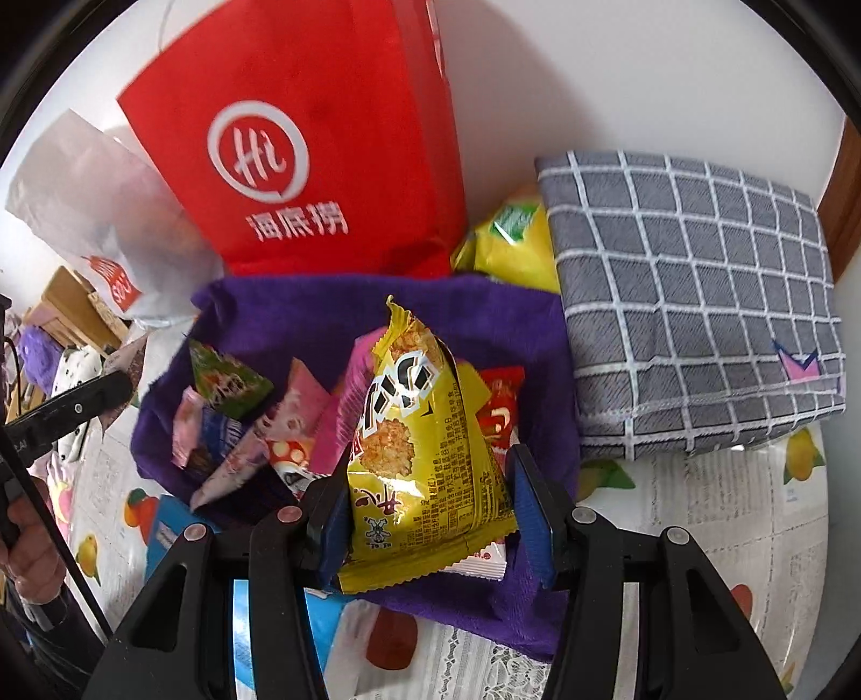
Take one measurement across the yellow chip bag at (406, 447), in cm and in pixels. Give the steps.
Actual span ≈ 4.2 cm
Edges: (353, 443), (492, 455)
Span in pixels = sqrt((492 - 353)^2 + (455 - 443)^2) = 140 px
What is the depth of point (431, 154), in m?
0.17
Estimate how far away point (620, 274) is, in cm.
19.1
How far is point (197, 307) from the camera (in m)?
0.28
